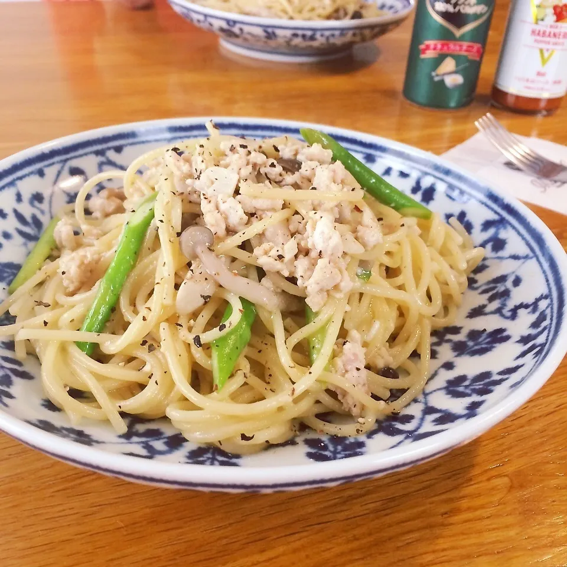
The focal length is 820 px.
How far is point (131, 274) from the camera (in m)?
0.314
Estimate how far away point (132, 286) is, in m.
0.316
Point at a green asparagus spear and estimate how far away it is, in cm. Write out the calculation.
Pixel: (118, 271)
Edges: (82, 351), (152, 193)
Span in pixels = √((152 - 82)² + (351 - 193)²) = 173 px
Real span ≈ 6.5 cm
Distance = focal length · real span / span in pixels = 820 · 6.5 / 173 = 30.8 cm
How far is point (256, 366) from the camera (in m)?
0.308
